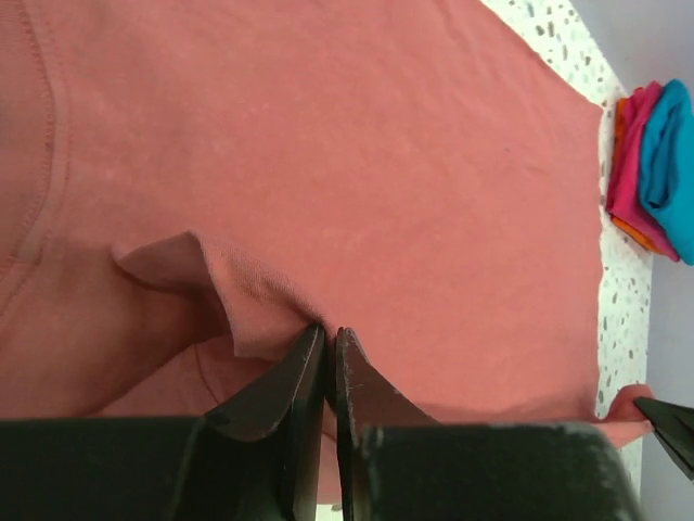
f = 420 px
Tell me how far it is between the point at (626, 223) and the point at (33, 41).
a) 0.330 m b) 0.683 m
b)
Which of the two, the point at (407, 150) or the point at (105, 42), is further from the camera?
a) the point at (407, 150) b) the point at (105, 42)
a)
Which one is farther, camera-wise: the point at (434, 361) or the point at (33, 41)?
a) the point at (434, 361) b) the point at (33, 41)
a)
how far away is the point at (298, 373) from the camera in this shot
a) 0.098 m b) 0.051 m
a)
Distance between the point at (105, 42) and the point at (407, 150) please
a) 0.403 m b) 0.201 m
b)
